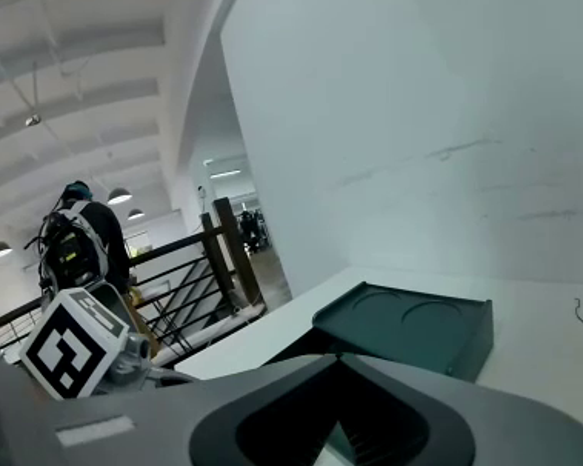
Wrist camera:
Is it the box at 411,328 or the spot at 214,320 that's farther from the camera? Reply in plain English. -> Of the box at 411,328 and the spot at 214,320, the more remote from the camera is the spot at 214,320.
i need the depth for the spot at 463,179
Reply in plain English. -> In camera coordinates, the spot at 463,179 has a depth of 0.38 m.
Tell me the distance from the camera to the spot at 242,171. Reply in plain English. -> Seen from the camera, the spot at 242,171 lies at a depth of 4.68 m.
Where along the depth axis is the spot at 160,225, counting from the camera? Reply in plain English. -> The spot at 160,225 is at a depth of 4.85 m.
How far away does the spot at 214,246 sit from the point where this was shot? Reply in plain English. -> By my estimate, the spot at 214,246 is 2.32 m from the camera.
